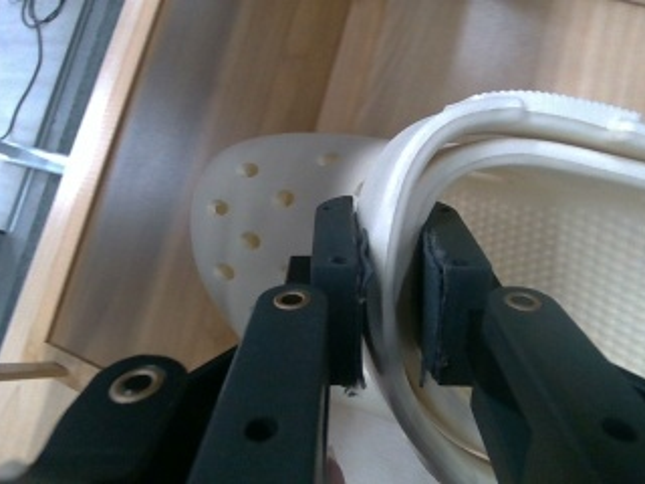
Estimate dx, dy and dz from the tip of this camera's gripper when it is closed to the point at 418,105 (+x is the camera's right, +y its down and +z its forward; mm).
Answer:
(37, -81, 139)

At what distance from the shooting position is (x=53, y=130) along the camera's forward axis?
146.8cm

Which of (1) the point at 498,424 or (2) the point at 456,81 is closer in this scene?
(1) the point at 498,424

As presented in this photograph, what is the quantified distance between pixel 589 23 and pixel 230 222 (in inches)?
8.16

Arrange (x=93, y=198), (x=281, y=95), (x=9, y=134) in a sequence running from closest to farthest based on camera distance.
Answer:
1. (x=281, y=95)
2. (x=93, y=198)
3. (x=9, y=134)

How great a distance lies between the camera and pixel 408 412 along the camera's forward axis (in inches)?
3.66

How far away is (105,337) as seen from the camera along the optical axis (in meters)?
0.319

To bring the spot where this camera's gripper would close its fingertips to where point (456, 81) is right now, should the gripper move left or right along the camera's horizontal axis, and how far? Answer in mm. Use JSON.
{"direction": "right", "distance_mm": 57}

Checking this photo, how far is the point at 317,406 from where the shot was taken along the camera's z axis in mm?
55

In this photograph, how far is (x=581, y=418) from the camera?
5.0 centimetres

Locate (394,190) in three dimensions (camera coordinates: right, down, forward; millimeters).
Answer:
(16, -11, 95)

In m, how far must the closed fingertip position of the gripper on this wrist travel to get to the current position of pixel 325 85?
0.196

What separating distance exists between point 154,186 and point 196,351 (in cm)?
12.8

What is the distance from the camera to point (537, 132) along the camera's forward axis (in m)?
0.099

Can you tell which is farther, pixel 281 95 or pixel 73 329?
pixel 73 329

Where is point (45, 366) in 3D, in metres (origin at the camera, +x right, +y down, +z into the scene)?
(-0.194, 0.087, 0.321)

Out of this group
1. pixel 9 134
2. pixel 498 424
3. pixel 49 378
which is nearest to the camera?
pixel 498 424

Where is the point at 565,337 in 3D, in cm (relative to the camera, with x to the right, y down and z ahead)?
(3.7, 1.5, 6.5)

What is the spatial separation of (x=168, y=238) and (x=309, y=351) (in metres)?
0.269

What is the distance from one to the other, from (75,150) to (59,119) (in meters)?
1.292

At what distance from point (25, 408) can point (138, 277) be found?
13.8 centimetres

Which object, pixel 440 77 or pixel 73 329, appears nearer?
pixel 440 77

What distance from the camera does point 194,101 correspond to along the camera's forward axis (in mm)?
330

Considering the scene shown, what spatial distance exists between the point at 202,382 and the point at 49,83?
5.951 ft

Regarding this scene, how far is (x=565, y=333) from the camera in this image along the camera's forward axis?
0.215 ft

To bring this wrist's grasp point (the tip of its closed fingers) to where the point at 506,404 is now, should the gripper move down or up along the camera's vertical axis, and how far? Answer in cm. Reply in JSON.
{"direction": "down", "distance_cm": 2.4}

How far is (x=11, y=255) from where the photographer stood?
4.586 ft
